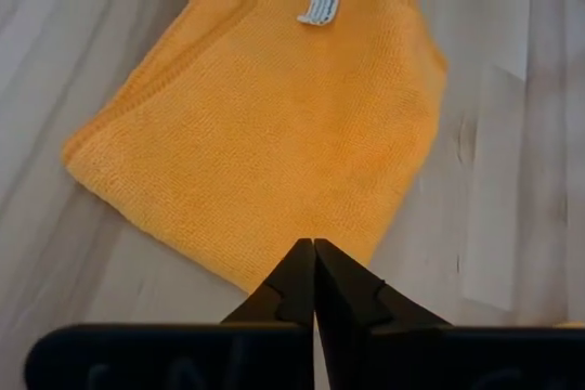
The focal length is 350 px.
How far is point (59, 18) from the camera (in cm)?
17.7
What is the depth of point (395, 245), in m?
0.210
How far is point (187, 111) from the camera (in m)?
0.184
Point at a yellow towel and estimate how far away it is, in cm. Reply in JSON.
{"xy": [251, 150], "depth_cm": 19.0}
